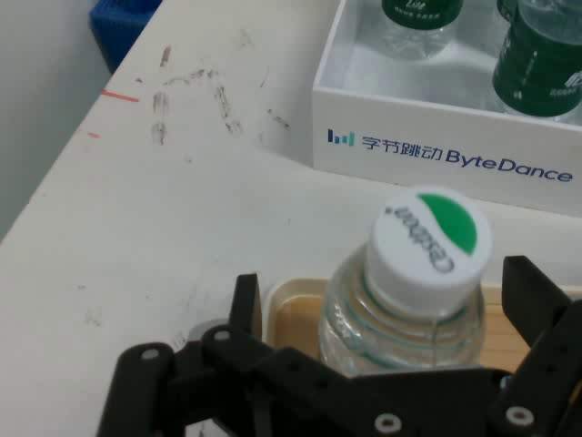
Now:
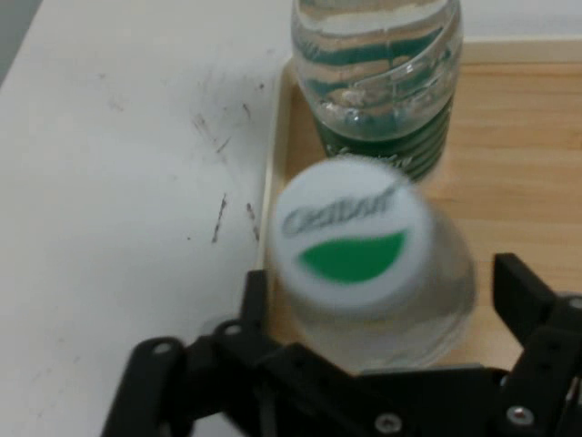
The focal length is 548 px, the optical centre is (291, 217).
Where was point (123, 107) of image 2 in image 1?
[99, 321]
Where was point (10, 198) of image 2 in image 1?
out of view
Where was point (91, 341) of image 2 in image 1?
out of view
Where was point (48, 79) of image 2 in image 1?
[21, 286]
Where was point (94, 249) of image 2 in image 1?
out of view
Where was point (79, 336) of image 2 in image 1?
out of view
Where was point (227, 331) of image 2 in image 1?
on the gripper
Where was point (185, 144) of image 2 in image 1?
hidden
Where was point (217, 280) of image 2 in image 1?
out of view
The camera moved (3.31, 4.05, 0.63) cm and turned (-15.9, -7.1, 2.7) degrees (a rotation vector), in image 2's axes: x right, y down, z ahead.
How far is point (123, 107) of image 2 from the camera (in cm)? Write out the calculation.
In image 1: (99, 321)
Lens distortion: small
Corrected for the turn = (99, 321) rotated by (15.9, 7.1, -2.7) degrees = (176, 173)
Shift in y = 173 - 107 = 66 px
Pixels from centre = 173 - 217 = -44 px
Depth = (focal length * move down - pixels from centre * move ahead) / shift = (548 * 4.05 - (-44) * 0.63) / 66 = (2219.4 - (-27.72)) / 66 = 2247.12 / 66 = 34.0 cm
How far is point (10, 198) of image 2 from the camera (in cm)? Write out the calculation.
In image 1: out of view, so can't triangulate
Depth ~ 34.3 cm
